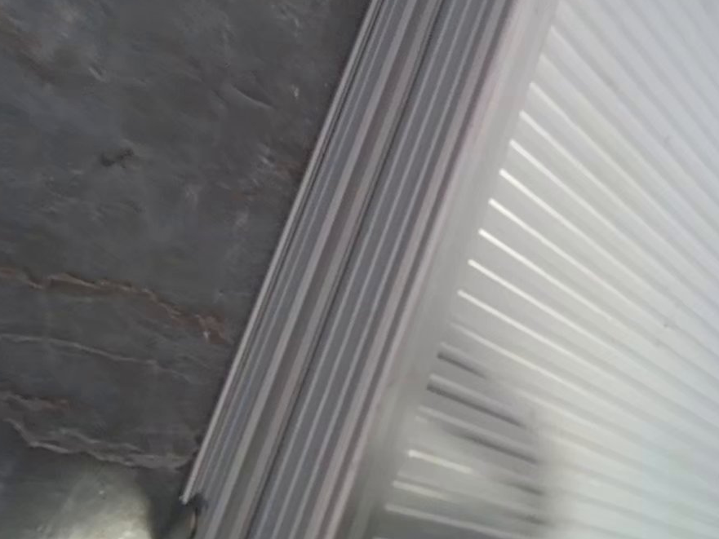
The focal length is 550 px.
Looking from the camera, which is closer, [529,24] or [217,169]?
[529,24]

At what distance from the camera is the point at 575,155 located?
11.2cm

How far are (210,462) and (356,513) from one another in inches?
1.69

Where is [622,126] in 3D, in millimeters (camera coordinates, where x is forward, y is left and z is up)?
(116, -56, 28)

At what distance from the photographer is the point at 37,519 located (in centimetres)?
11.4

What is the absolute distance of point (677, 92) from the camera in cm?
12.2

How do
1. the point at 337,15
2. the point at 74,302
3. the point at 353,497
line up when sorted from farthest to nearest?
the point at 337,15
the point at 74,302
the point at 353,497

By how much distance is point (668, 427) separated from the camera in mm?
128

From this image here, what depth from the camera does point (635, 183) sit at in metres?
0.118

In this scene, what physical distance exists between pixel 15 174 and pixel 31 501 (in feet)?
0.202

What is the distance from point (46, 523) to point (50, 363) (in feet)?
0.104

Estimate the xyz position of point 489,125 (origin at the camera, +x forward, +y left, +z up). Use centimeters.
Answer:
(10.0, -2.4, 2.4)

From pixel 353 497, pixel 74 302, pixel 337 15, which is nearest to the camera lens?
pixel 353 497

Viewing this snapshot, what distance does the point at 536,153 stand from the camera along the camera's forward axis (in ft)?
0.362

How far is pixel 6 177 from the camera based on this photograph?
110mm

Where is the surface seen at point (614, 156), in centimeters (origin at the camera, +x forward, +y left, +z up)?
(11.5, -5.4, 2.2)

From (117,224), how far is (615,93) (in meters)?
0.108

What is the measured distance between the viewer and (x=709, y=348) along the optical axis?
135 mm

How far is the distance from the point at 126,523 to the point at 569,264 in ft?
0.363

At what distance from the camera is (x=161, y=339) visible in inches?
4.92

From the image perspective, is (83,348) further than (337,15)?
No

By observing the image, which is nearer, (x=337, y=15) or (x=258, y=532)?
(x=258, y=532)

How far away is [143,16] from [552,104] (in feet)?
0.283
